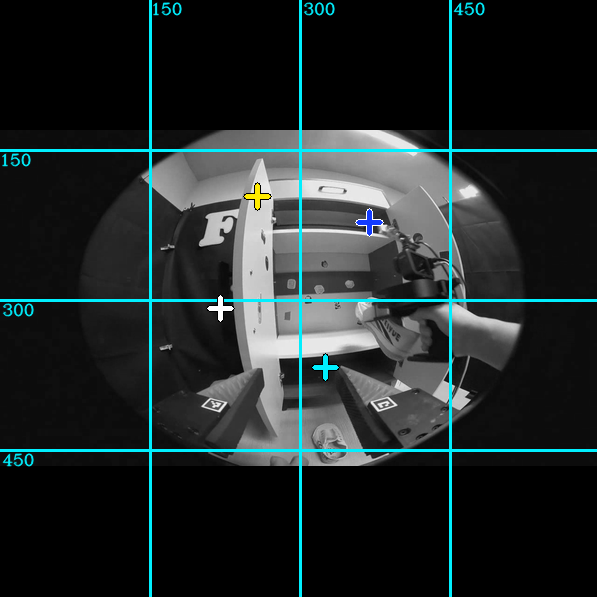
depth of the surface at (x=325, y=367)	0.621 m
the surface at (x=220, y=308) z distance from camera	0.763 m
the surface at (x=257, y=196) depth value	0.227 m
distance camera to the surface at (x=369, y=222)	0.630 m
